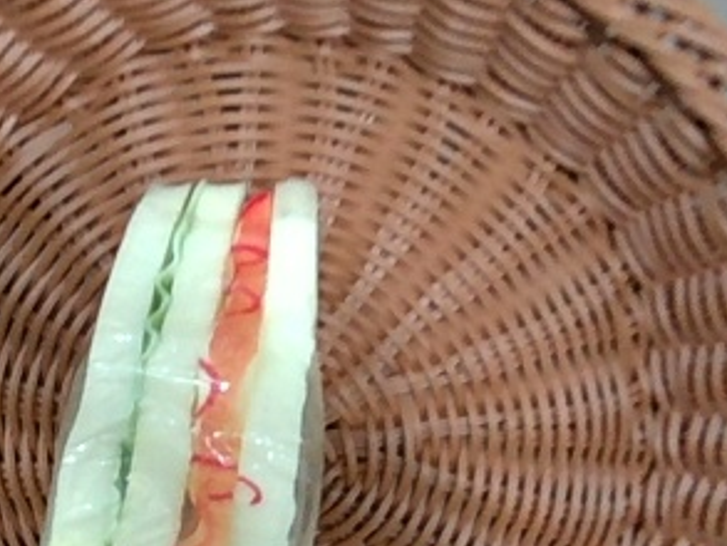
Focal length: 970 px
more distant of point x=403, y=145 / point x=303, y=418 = Point x=403, y=145
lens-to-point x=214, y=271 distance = 22.5cm
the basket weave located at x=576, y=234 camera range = 27.6cm
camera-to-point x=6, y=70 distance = 24.5cm
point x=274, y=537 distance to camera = 18.7cm
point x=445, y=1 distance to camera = 24.4cm
